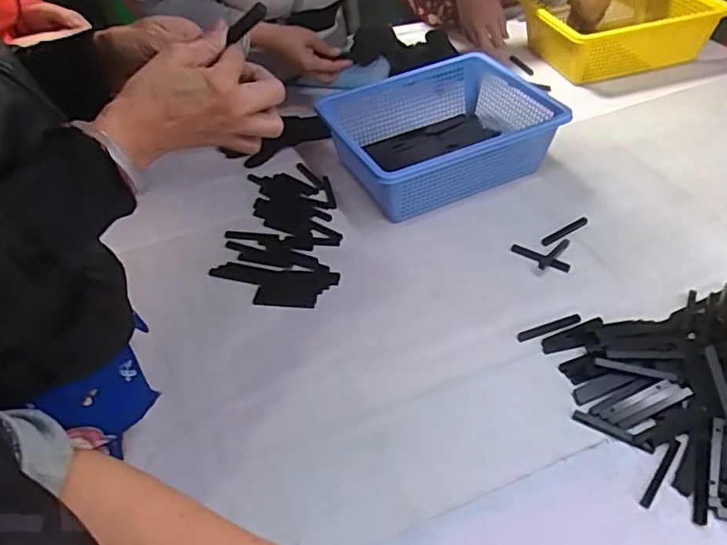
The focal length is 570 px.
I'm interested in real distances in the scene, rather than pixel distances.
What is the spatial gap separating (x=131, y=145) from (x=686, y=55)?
1.122 meters

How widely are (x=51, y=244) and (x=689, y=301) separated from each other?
652mm

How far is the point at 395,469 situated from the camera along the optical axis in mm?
548

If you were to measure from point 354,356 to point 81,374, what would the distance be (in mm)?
281

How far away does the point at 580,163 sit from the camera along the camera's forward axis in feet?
2.904

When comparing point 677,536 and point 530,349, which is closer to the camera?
point 677,536

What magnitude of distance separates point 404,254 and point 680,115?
1.922 feet

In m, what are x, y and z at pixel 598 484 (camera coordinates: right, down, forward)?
(0.215, 0.194, 0.528)

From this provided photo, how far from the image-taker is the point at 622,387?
581 mm

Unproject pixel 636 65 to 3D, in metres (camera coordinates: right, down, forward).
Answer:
(0.520, -0.395, 1.087)

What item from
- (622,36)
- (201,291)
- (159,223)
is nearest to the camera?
(201,291)

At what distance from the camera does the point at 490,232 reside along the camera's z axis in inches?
30.53

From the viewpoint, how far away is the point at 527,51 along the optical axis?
1191 millimetres

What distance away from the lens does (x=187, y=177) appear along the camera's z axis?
93.4 cm

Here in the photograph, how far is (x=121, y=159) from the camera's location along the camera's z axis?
1.254 feet

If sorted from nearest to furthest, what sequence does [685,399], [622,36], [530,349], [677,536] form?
[677,536] < [685,399] < [530,349] < [622,36]

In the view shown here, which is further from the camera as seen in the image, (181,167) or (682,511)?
(181,167)

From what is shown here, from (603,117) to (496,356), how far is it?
574 millimetres

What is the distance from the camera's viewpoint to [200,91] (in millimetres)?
405

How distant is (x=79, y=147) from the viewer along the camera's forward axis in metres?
0.371

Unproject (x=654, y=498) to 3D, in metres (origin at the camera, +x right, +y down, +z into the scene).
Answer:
(0.259, 0.201, 0.515)

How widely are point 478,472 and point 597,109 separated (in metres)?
0.746

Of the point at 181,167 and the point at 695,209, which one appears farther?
the point at 181,167
